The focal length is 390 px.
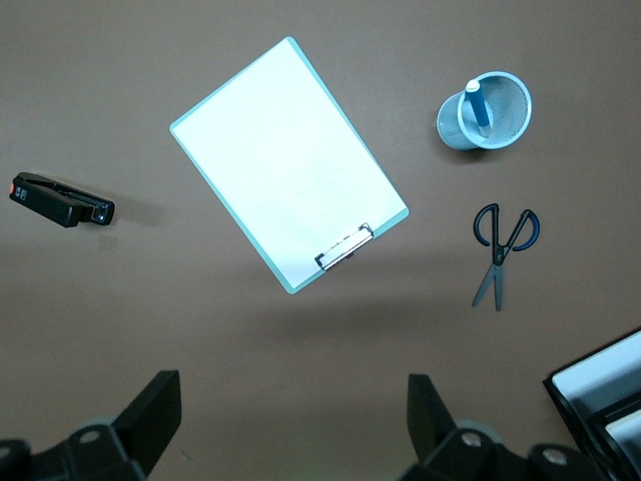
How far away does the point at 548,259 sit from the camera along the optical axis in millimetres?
582

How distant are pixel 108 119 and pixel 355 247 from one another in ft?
1.342

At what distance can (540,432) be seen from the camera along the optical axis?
0.619 m

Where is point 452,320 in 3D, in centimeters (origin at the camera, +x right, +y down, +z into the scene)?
(20.0, 12.0, 59.8)

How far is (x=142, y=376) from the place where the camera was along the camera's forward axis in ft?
2.037

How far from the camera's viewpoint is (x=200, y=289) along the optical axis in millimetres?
599

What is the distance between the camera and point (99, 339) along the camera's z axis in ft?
2.013

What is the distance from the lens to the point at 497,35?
1.771ft

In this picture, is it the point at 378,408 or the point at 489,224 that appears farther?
the point at 378,408

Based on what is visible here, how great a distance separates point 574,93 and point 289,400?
62.7 cm

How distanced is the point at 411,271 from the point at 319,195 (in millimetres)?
179

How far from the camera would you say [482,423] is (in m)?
0.619

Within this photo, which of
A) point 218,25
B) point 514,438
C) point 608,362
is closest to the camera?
point 218,25

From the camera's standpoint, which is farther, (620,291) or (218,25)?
(620,291)

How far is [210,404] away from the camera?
62.5 cm

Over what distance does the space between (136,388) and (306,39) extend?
0.599m

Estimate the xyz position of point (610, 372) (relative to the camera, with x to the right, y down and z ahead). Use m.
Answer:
(0.438, 0.198, 0.584)
